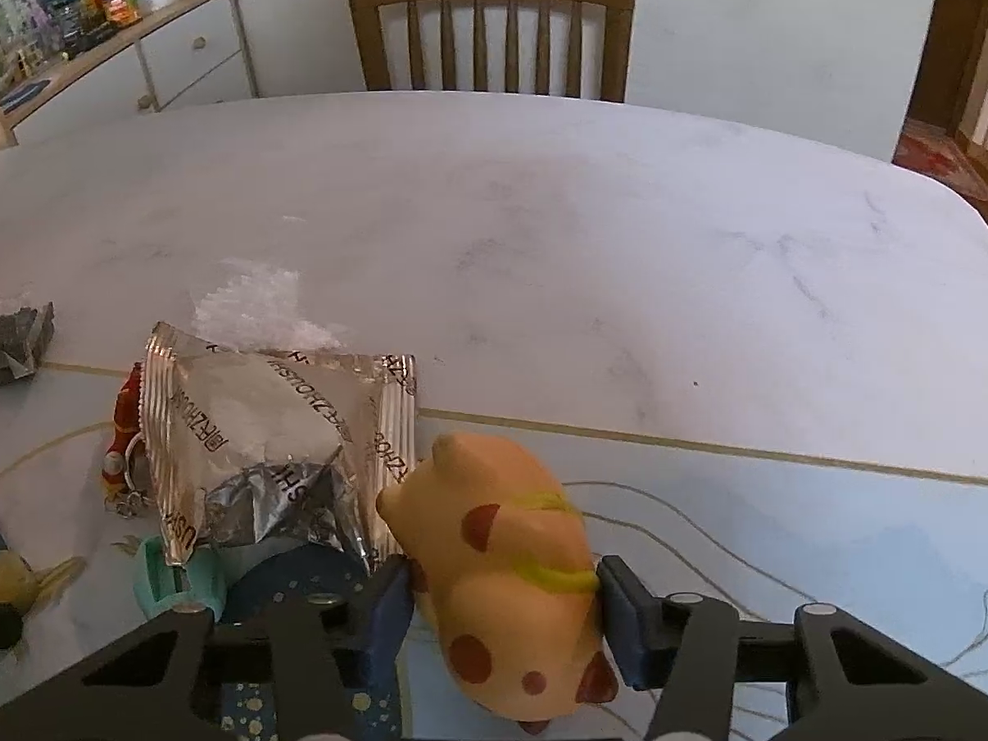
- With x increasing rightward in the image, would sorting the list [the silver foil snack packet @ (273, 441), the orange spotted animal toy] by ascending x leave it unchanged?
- yes
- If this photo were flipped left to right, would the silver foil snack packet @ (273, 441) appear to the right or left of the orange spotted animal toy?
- right
